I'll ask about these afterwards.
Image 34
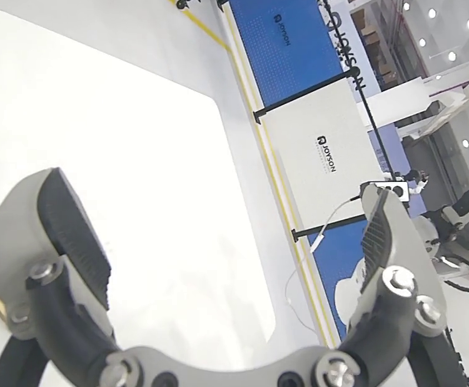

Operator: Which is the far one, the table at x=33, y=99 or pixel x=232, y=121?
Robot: pixel x=232, y=121
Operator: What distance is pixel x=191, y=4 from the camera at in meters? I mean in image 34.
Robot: 2.60 metres
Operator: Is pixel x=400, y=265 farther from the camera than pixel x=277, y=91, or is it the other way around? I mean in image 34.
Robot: pixel x=277, y=91
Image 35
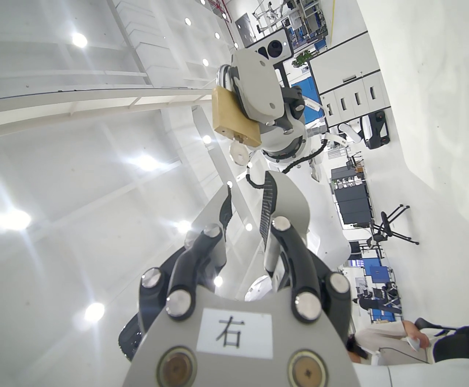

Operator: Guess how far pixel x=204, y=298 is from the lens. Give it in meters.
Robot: 0.07 metres
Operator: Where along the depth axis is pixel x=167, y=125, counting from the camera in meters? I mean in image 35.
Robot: 3.84 metres
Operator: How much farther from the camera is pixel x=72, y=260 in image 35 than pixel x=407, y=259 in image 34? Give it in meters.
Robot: 2.17 metres
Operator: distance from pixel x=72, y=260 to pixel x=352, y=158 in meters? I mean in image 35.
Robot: 6.41 metres
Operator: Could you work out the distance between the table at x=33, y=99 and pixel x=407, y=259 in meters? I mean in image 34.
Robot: 0.37 metres
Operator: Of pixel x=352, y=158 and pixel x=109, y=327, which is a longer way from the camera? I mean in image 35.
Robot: pixel x=352, y=158
